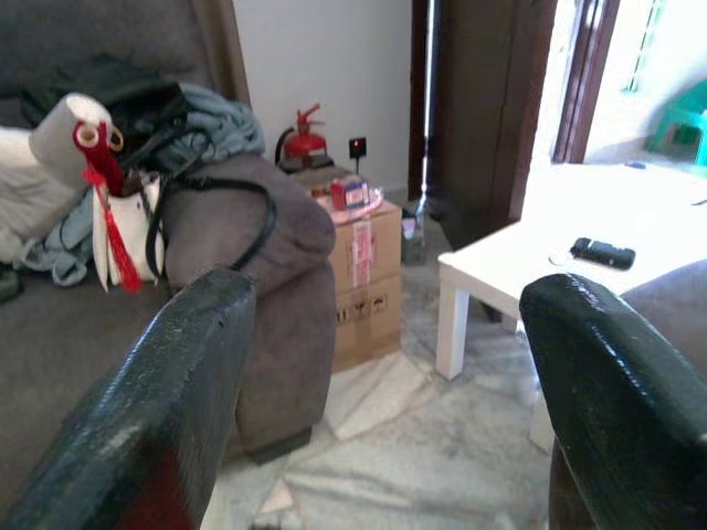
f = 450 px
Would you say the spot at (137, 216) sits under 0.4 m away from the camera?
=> nope
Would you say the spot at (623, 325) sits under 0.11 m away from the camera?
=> yep
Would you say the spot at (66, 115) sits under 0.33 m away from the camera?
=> nope
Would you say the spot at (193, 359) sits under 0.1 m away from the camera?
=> yep
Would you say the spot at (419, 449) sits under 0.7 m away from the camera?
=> nope
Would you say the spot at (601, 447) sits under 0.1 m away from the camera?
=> yep
